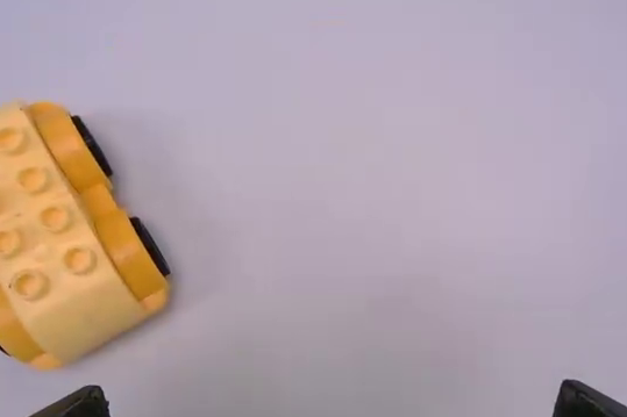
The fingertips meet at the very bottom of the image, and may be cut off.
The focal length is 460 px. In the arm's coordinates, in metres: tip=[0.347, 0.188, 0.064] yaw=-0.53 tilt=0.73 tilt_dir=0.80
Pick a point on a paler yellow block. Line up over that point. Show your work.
Paler yellow block: at (76, 272)
Where the gripper would land: (282, 384)
Error right in the picture ~ -0.072 m
Error up in the picture ~ 0.038 m
Picture right, in the arm's axes = (cos(yaw), sin(yaw)) = (cos(-0.53), sin(-0.53)) = (0.863, -0.506)
Picture up, in the arm's axes = (-sin(yaw), cos(yaw)) = (0.506, 0.863)
Move = error right * picture right + error up * picture up = -0.072 * (0.863, -0.506) + 0.038 * (0.506, 0.863) = (-0.043, 0.069) m
Target = tip + move = (0.347, 0.188) + (-0.043, 0.069) = (0.304, 0.257) m
Length of the move = sqrt((-0.043)**2 + 0.069**2) = 0.081 m
Lined up before the move (within 0.02 m)? 0.081 >= 0.02, so no
